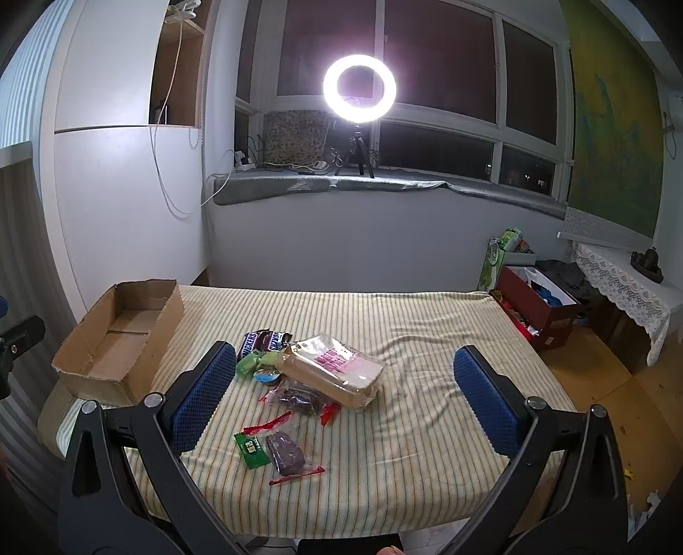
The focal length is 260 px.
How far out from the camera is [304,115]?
1.308 metres

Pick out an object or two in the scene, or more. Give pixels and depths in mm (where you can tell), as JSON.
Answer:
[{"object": "small green packet", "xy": [252, 451], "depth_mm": 206}, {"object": "empty shallow cardboard box", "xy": [118, 337]}, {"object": "table", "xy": [427, 333], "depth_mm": 413}, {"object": "bright ring light", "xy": [360, 86]}, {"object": "red box", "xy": [538, 308], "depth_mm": 636}]

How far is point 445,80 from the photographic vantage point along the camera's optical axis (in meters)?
1.267

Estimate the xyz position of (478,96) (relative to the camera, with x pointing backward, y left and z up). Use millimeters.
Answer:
(-1299, -909, 1156)

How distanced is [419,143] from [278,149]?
0.853 meters

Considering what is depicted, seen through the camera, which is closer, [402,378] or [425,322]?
[402,378]

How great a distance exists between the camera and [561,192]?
148.4cm

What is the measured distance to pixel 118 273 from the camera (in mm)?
422

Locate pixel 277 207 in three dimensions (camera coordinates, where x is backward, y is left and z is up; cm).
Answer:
(-85.2, 21.9, 20.9)

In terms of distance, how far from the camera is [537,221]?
2.883 ft

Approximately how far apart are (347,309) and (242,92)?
4.518ft

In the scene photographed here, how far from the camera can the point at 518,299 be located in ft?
2.428

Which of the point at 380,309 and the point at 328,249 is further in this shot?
the point at 328,249

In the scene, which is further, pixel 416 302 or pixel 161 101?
pixel 161 101

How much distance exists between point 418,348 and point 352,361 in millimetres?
136

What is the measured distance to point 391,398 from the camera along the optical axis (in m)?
0.293

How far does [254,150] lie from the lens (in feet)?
4.458

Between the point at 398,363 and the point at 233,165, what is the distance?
1078 millimetres
